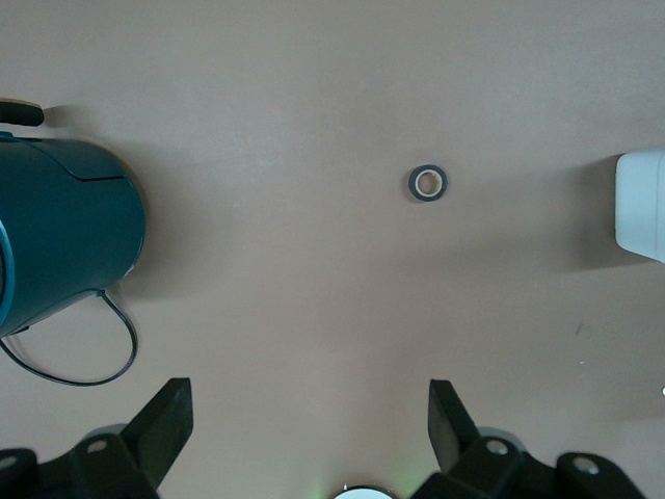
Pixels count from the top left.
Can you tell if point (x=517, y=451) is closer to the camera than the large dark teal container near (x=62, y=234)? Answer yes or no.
yes

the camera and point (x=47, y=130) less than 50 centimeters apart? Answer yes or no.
no

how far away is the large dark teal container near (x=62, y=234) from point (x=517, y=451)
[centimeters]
~49.2 centimeters

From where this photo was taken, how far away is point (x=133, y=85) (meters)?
~0.579 meters

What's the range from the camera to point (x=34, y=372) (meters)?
~0.683 meters

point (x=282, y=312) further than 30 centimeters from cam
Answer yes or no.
yes

